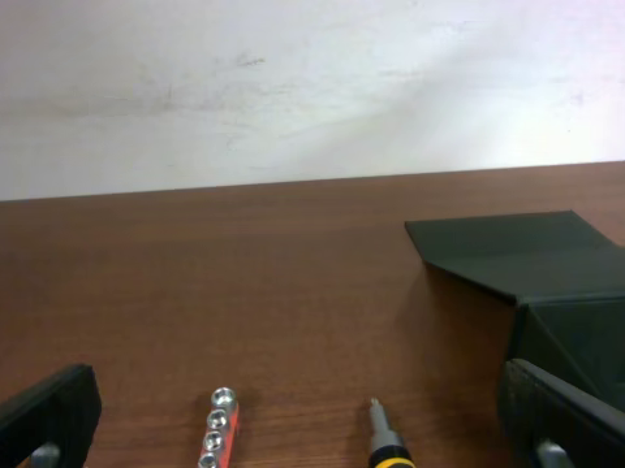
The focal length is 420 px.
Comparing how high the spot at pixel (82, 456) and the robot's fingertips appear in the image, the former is lower.
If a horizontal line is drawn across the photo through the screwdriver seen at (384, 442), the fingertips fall above it.
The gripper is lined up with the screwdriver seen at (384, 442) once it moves 5 centimetres to the right and 14 centimetres down.
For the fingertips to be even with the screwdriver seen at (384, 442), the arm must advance 9 centimetres.
